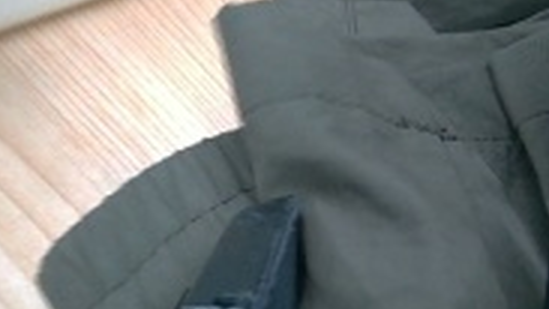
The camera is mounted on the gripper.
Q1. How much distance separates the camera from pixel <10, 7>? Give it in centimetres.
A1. 22.3

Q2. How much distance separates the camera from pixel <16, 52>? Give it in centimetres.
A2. 22.9

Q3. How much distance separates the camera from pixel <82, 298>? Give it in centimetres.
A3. 12.3

